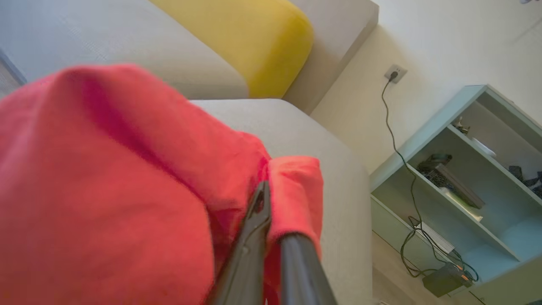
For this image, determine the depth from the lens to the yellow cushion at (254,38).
0.834 m
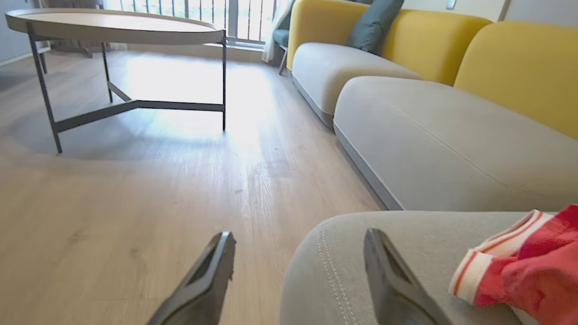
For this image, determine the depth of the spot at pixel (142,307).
0.675 m
